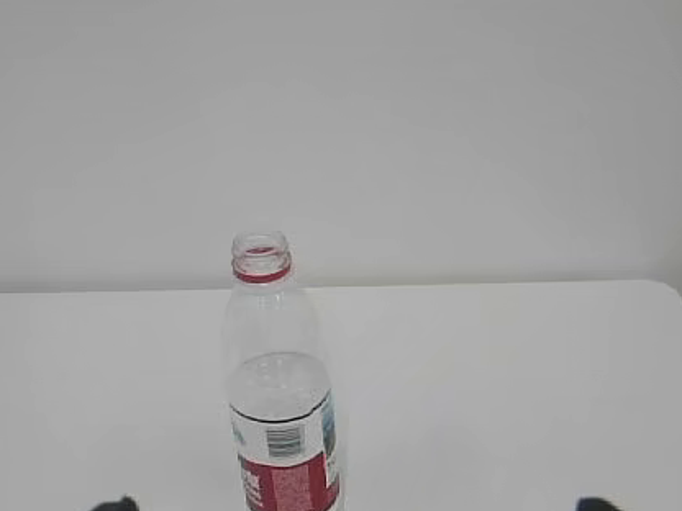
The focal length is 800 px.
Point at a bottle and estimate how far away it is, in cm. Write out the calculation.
Position in the image: (277, 384)
Opposite edges: (228, 401), (330, 385)
Size in pixels = √((330 − 228)² + (401 − 385)²) = 103 px
Physical size ≈ 5.9 cm
Distance from the camera = focal length × physical size ÷ size in pixels = 800 × 5.9 ÷ 103 = 45.8 cm
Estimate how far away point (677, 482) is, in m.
0.566
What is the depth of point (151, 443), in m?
0.615
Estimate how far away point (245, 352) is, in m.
0.434
